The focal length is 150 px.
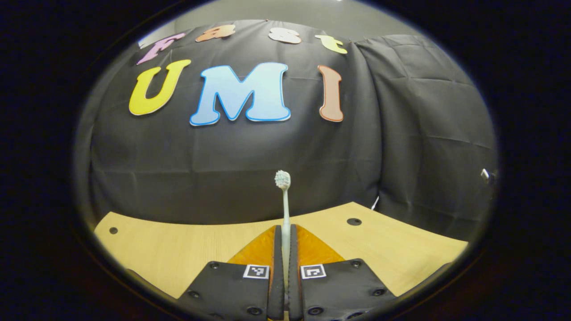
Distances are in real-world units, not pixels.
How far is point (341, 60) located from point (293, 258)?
0.961m

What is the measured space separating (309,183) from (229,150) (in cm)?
34.2

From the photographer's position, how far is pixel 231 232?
395mm

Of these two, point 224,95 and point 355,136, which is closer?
point 224,95

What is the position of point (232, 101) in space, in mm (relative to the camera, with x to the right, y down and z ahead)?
(-205, -265, 469)

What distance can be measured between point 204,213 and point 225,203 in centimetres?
10.2

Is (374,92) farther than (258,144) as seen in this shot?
Yes

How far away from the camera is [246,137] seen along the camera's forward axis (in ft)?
1.605

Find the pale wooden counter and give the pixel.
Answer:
(178, 245)

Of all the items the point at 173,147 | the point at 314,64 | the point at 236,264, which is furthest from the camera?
the point at 314,64

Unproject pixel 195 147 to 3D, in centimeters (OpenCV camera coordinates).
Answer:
(-32.9, -6.2, 43.7)

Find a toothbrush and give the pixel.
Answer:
(284,203)

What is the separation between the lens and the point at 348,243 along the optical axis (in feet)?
1.104

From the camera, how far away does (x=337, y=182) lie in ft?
1.991

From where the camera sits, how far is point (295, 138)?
536 millimetres

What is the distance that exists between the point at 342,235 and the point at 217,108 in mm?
686

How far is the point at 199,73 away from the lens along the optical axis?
0.426 metres

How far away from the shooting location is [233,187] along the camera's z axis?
47.8cm

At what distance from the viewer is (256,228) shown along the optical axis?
0.432m
